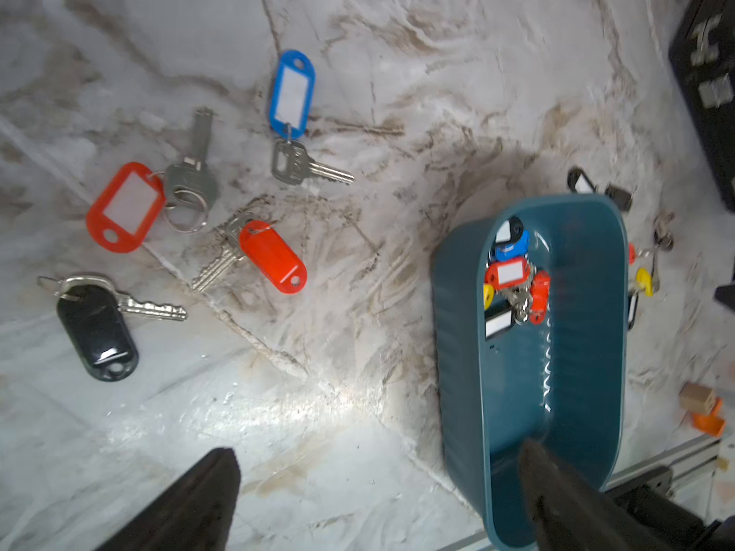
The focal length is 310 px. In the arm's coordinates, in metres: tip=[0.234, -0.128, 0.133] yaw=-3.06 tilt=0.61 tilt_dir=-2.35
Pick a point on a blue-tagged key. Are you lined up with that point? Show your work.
Blue-tagged key: at (294, 85)
Going straight down, the gripper lands at: (292, 353)
Offset right in the image ≈ 0.002 m
Offset up in the image ≈ 0.152 m
Image right, in the arm's axes = (cos(yaw), sin(yaw)) = (cos(-3.06), sin(-3.06)) = (-0.997, -0.082)
Image up, in the arm's axes = (-sin(yaw), cos(yaw)) = (0.082, -0.997)
Move = offset right × image right + offset up × image up = 0.002 × (-0.997, -0.082) + 0.152 × (0.082, -0.997) = (0.010, -0.152) m
Goal = tip + move = (0.234, -0.128) + (0.010, -0.152) = (0.244, -0.280) m
Length of the move = √(0.010² + (-0.152)²) = 0.152 m
Lined up (within 0.02 m)? 0.152 ≥ 0.02, so no
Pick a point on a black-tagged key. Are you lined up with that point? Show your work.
Black-tagged key: at (95, 326)
Going straight down, the gripper lands at: (292, 353)
Offset right in the image ≈ -0.096 m
Offset up in the image ≈ 0.027 m
Image right, in the arm's axes = (cos(yaw), sin(yaw)) = (cos(-3.06), sin(-3.06)) = (-0.997, -0.082)
Image up, in the arm's axes = (-sin(yaw), cos(yaw)) = (0.082, -0.997)
Move = offset right × image right + offset up × image up = -0.096 × (-0.997, -0.082) + 0.027 × (0.082, -0.997) = (0.098, -0.019) m
Goal = tip + move = (0.234, -0.128) + (0.098, -0.019) = (0.332, -0.147) m
Length of the move = √(0.098² + (-0.019)²) = 0.100 m
Lined up (within 0.02 m)? 0.100 ≥ 0.02, so no
